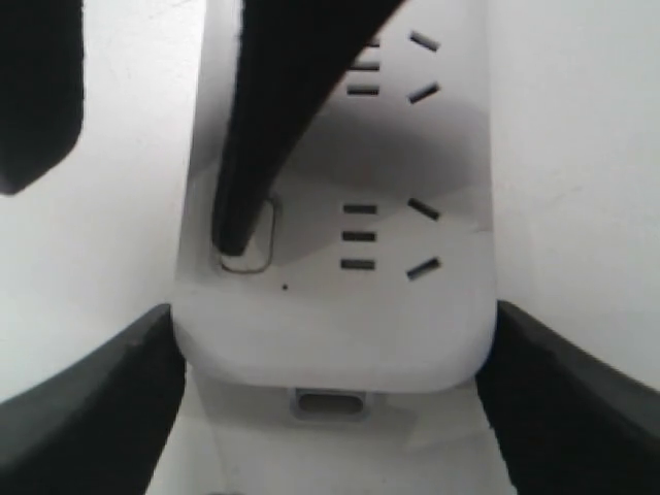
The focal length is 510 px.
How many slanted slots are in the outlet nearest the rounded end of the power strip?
There are two slanted slots in that outlet.

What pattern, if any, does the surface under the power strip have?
None, it looks plain

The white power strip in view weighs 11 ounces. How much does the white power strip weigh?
The white power strip weighs 11 ounces.

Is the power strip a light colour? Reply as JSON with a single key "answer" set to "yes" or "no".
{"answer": "yes"}

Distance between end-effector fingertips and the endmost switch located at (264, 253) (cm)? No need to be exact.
About 3 cm.

